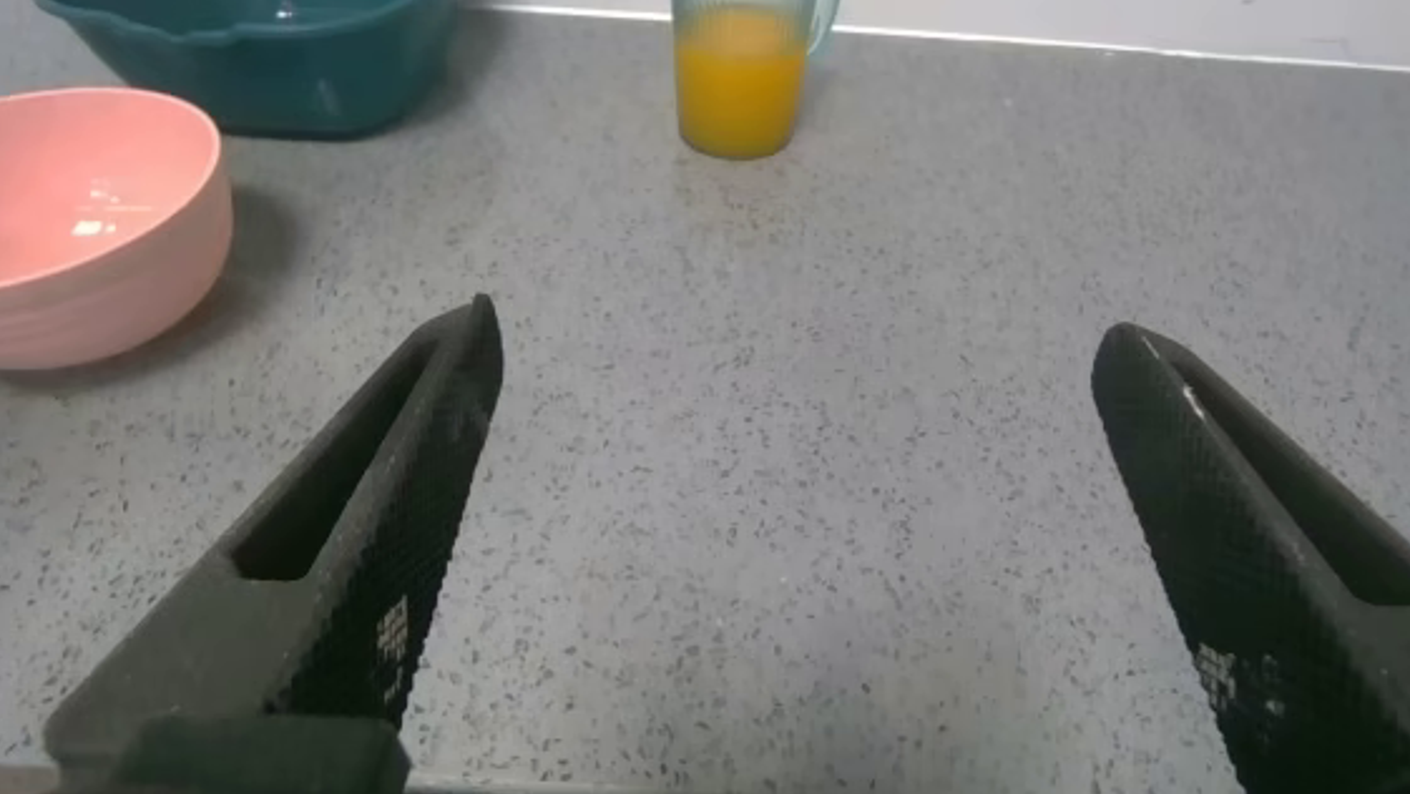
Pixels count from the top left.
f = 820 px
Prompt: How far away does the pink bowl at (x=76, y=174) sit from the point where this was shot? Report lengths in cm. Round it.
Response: 38 cm

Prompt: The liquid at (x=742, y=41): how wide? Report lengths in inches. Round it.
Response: 3 in

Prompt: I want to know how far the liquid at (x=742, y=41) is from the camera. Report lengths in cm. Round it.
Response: 44 cm

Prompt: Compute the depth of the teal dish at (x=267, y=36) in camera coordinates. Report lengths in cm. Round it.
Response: 41 cm

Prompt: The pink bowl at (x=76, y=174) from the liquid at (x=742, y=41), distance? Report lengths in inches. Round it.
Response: 13 in

